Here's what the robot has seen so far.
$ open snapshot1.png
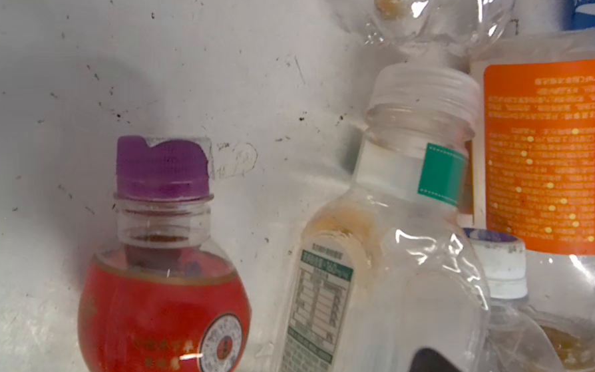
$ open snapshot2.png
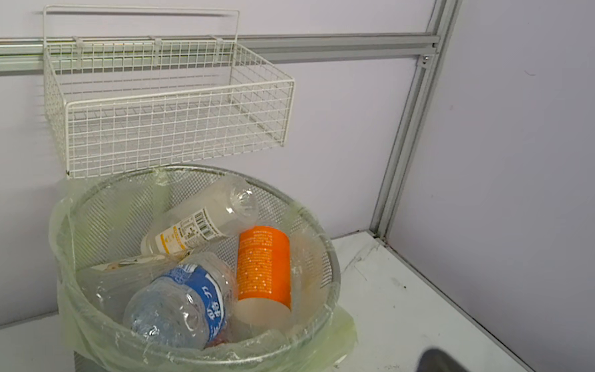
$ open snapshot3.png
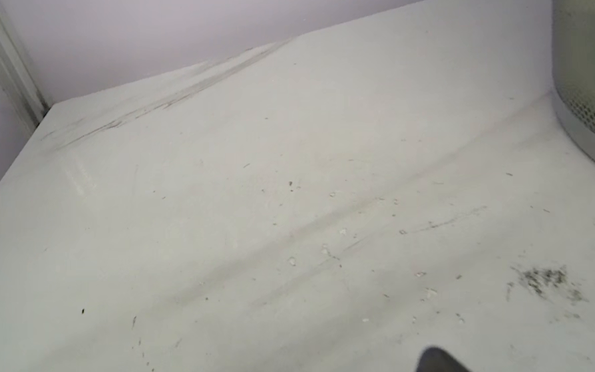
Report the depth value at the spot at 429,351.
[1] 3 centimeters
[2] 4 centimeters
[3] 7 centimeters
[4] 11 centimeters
4

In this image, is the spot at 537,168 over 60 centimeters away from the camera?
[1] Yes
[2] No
2

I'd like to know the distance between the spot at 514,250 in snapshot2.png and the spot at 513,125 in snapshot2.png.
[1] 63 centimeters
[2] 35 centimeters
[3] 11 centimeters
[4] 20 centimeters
4

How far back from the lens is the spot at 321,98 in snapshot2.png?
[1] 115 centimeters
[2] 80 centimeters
2

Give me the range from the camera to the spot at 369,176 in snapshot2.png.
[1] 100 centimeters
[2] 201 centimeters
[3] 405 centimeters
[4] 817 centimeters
1

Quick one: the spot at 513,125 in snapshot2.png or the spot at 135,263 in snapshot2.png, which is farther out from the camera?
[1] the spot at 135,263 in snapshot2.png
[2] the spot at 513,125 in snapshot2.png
2

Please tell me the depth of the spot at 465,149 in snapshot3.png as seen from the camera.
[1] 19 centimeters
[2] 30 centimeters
2

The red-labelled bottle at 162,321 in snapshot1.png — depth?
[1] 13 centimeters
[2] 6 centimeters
1

